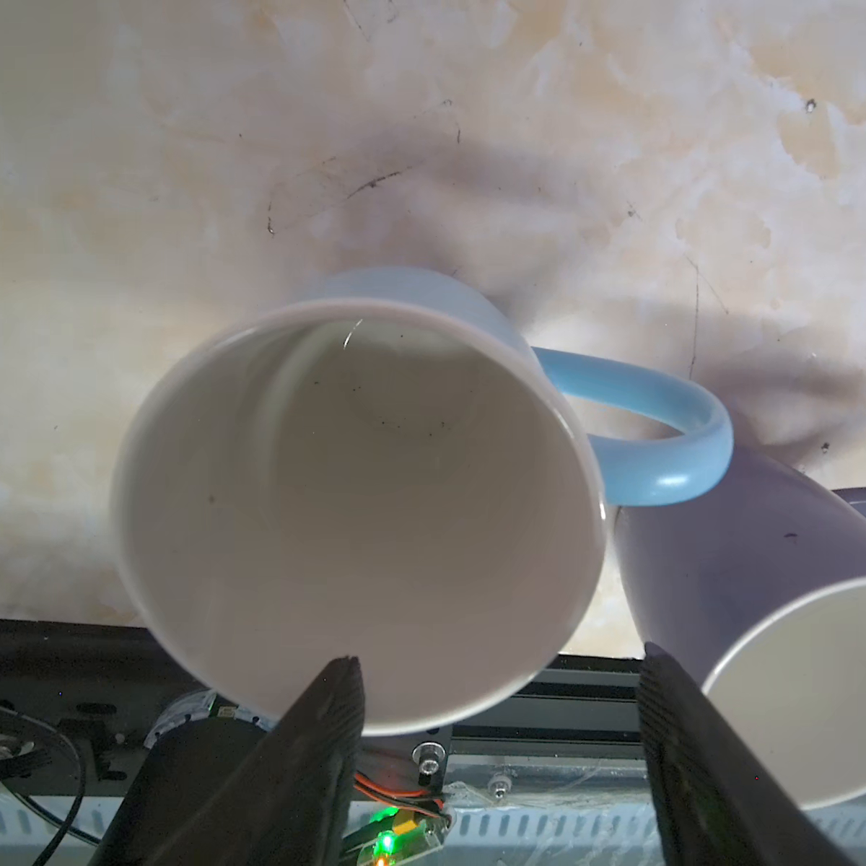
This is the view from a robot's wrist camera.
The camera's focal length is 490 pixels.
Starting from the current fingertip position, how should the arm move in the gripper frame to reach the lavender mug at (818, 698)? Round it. right: 0.11 m, down: 0.06 m, forward: 0.04 m
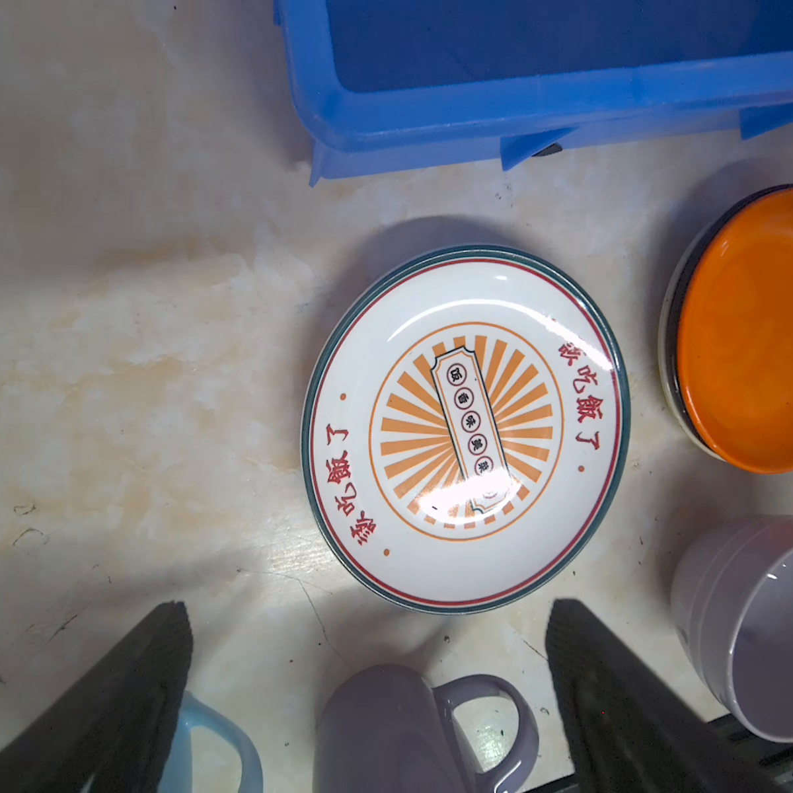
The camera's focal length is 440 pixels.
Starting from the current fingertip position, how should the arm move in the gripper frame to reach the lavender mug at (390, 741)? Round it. right: 0.01 m, down: 0.15 m, forward: 0.06 m
